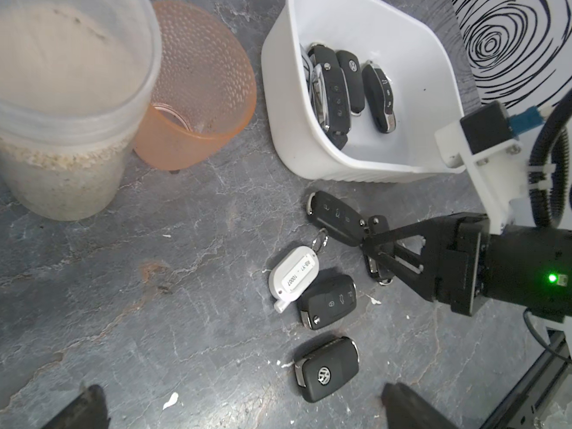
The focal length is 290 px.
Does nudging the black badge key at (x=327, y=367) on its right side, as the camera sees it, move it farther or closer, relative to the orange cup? Closer
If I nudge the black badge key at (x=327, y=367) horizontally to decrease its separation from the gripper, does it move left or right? Left
